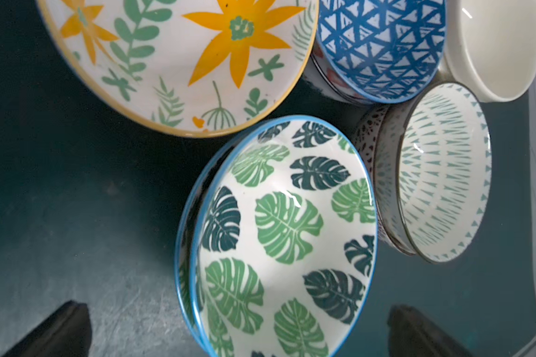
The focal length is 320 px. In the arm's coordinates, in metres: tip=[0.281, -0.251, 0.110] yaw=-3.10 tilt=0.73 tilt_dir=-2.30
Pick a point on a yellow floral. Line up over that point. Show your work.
Yellow floral: at (246, 16)
Where the gripper would land: (190, 279)
Error right in the picture ≈ 0.042 m
Error up in the picture ≈ 0.118 m
Picture right, in the arm's axes = (cos(yaw), sin(yaw)) = (cos(-3.10), sin(-3.10)) = (-0.999, -0.042)
Picture up, in the arm's axes = (-sin(yaw), cos(yaw)) = (0.042, -0.999)
Move = error right × picture right + error up × picture up = 0.042 × (-0.999, -0.042) + 0.118 × (0.042, -0.999) = (-0.037, -0.120) m
Goal = tip + move = (0.281, -0.251) + (-0.037, -0.120) = (0.244, -0.371) m
Distance to move = √((-0.037)² + (-0.120)²) = 0.126 m
Lined up already (within 0.02 m)? 0.126 ≥ 0.02, so no
